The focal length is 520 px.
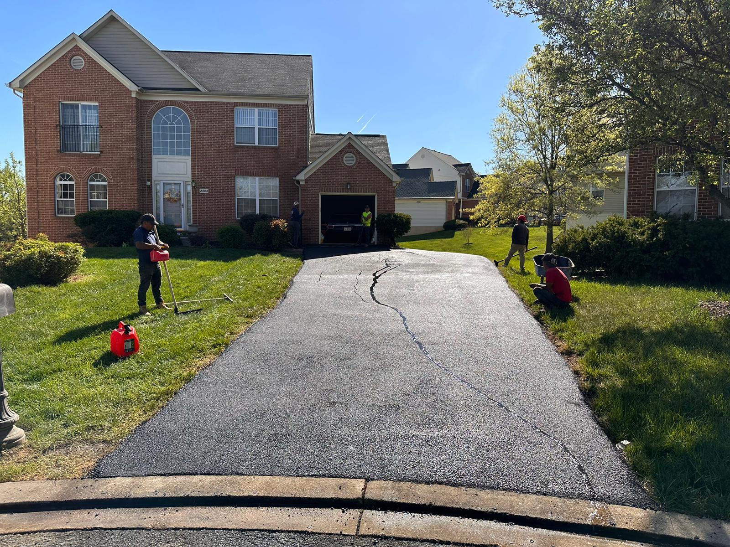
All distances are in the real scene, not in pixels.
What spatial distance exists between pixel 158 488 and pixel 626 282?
10.3 m

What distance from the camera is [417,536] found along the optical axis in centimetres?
314

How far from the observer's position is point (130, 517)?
3379 mm

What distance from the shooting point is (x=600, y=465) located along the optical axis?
3865mm

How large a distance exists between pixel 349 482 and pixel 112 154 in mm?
20953

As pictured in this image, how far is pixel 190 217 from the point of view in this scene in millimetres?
21797

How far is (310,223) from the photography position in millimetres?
21000

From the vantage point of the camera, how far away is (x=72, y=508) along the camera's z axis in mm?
3506

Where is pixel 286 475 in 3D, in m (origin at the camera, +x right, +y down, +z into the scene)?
(-0.57, 1.47, 3.76)

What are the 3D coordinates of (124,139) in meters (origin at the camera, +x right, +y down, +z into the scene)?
(-9.68, -5.41, 20.83)

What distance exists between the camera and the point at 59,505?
3.52m

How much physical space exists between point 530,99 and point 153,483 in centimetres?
1960

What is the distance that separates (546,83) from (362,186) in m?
12.1

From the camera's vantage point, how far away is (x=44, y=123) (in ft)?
67.8

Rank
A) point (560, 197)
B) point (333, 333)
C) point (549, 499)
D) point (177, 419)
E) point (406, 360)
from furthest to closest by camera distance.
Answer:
point (560, 197) > point (333, 333) > point (406, 360) > point (177, 419) > point (549, 499)

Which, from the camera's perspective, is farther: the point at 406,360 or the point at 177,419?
the point at 406,360

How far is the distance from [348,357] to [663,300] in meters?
5.96

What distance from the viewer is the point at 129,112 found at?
20.8 meters

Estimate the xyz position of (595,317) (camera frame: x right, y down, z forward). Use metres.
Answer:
(3.55, 0.67, 7.96)

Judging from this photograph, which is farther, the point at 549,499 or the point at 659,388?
the point at 659,388

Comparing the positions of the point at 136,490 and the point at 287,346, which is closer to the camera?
the point at 136,490

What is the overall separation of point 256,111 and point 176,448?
19.7 metres

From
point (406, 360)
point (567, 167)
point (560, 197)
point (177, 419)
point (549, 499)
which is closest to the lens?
point (549, 499)
